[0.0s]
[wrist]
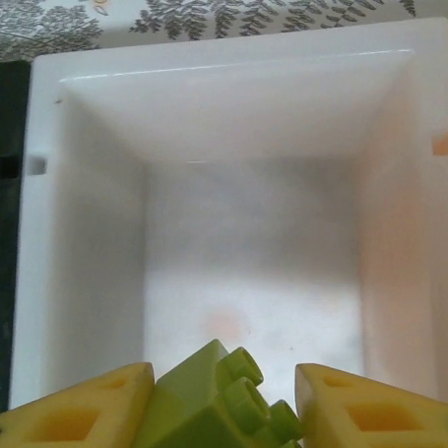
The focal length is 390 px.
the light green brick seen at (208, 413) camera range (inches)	2.8
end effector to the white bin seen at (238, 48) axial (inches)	2.0
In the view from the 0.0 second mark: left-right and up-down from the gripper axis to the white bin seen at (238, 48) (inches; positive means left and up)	(-0.2, 2.9)
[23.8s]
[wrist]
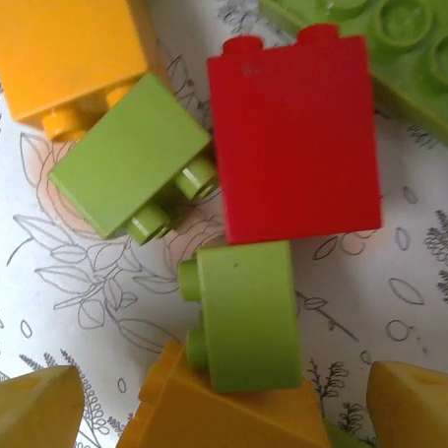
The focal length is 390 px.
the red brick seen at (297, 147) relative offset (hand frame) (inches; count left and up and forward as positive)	(-0.6, 2.2, 0.3)
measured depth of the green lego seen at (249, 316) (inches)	3.1
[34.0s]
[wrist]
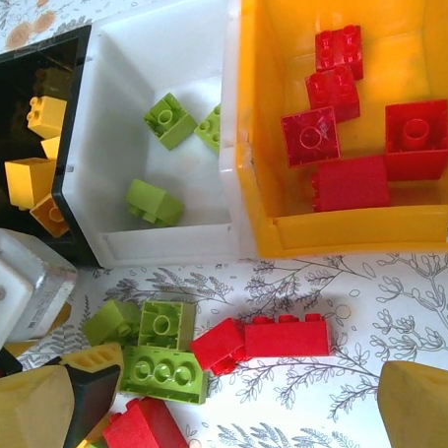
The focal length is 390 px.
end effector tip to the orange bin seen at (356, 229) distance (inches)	5.7
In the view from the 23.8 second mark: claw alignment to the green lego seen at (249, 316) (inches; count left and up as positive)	(-0.2, 0.9)
